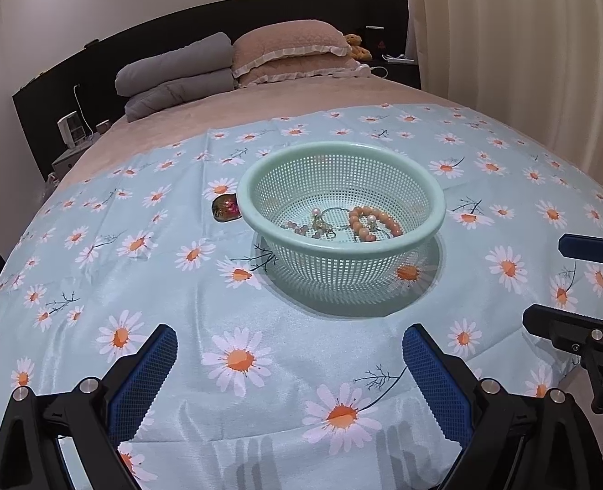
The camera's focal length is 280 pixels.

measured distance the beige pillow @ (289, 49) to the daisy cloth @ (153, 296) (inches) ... 57
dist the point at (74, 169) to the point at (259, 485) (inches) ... 43
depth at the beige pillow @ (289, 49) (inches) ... 48
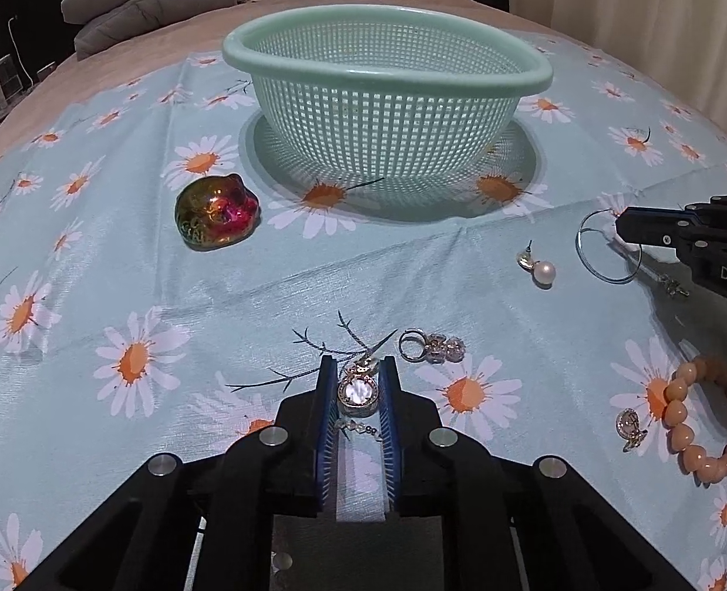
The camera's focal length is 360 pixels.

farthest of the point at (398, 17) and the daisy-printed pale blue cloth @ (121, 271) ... point at (398, 17)
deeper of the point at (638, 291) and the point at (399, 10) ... point at (399, 10)
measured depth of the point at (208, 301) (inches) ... 6
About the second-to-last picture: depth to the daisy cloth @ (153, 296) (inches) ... 11
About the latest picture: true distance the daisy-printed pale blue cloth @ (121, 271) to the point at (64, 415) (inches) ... 3
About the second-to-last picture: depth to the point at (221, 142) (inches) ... 23
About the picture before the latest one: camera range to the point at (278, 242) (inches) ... 8
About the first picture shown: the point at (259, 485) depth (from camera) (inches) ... 6
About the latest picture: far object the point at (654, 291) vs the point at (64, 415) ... point at (654, 291)
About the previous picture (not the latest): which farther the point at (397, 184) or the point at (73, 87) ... point at (73, 87)
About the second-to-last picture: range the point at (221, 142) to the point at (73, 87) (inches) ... 65
